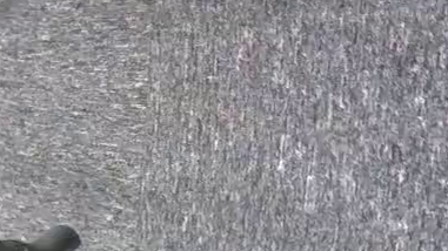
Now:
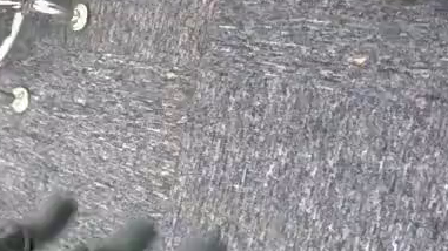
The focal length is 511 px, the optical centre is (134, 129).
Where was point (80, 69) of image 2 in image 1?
[39, 7]
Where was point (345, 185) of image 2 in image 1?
[311, 49]
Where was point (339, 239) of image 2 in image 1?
[313, 100]
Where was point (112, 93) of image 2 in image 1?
[74, 21]
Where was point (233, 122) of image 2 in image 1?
[197, 18]
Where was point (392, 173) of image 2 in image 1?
[352, 25]
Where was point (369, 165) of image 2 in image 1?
[331, 24]
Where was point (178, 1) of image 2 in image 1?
out of view
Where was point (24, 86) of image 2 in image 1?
out of view
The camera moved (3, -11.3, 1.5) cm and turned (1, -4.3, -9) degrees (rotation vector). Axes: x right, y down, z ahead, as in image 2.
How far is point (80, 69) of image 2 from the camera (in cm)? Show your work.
Same point in image 1: (39, 7)
Lens distortion: small
Corrected for the turn = (39, 7) rotated by (-1, 4.3, 9) degrees = (98, 7)
Disparity in y = 7 - 69 = -62 px
Pixels from centre = 7 - 129 = -122 px
Depth = (focal length * move down - pixels from centre * move ahead) / disparity = (511 * (-11.3) - (-122) * 1.5) / (-62) = (-5774.3 - (-183)) / (-62) = -5591.3 / (-62) = 90.2 cm
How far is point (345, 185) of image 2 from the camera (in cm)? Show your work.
Same point in image 1: (311, 49)
Lens distortion: small
Corrected for the turn = (311, 49) rotated by (-1, 4.3, 9) degrees = (365, 88)
Disparity in y = 88 - 185 = -97 px
Pixels from centre = 88 - 129 = -41 px
Depth = (focal length * move down - pixels from centre * move ahead) / disparity = (511 * (-11.3) - (-41) * 1.5) / (-97) = (-5774.3 - (-61.5)) / (-97) = -5712.8 / (-97) = 58.9 cm
